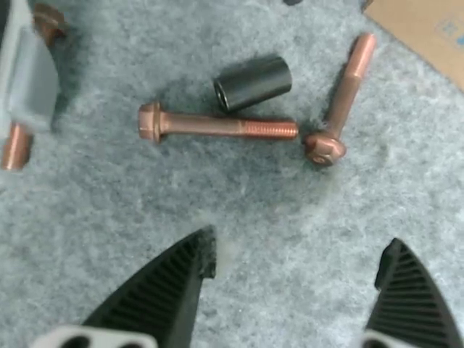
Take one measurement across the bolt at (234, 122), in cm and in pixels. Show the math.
True size ≈ 7.2 cm
Opposite edges: (138, 122), (293, 122)
Apparent size = 293 − 138 = 155 px
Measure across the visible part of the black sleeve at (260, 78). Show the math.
True size ≈ 3.6 cm
Opposite edges: (216, 95), (289, 68)
Apparent size = √((289 − 216)² + (95 − 68)²) = 78 px
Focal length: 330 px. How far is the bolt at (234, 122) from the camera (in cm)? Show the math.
Depth = focal length × true size / apparent size = 330 × 7.2 / 155 = 15.3 cm
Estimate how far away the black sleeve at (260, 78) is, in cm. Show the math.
Depth = focal length × true size / apparent size = 330 × 3.6 / 78 = 15.2 cm
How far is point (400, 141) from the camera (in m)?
0.17
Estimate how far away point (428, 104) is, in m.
0.18
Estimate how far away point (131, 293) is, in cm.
8.7
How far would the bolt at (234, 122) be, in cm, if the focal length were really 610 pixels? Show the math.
Depth = focal length × true size / apparent size = 610 × 7.2 / 155 = 28.3 cm
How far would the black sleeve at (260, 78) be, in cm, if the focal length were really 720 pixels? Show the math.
Depth = focal length × true size / apparent size = 720 × 3.6 / 78 = 33.2 cm
